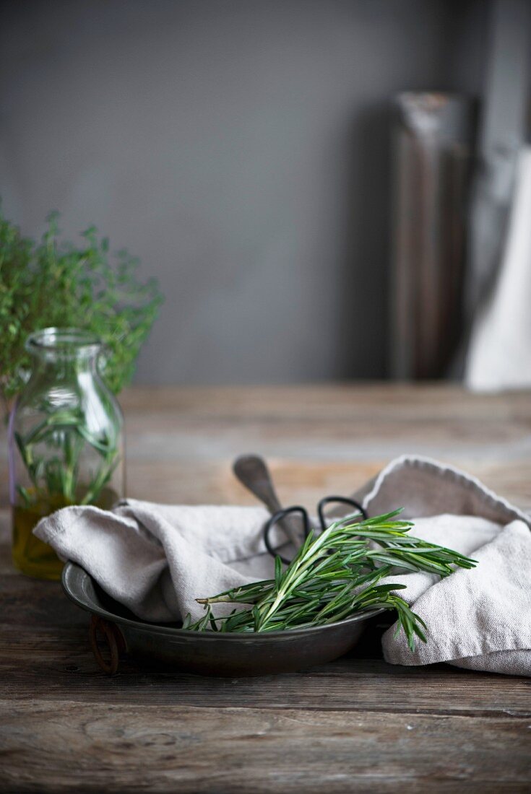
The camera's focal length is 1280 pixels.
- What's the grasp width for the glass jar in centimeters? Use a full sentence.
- From the image, the width of the glass jar is estimated at 8.1 cm.
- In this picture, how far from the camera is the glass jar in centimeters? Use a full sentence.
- Relative to the camera, the glass jar sits at a depth of 91.6 cm.
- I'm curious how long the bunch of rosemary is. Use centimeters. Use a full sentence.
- The physical length of the bunch of rosemary comes to roughly 18.1 cm.
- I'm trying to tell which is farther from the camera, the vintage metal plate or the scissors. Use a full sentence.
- In terms of distance to the camera, between the vintage metal plate and the scissors the larger belongs to the scissors.
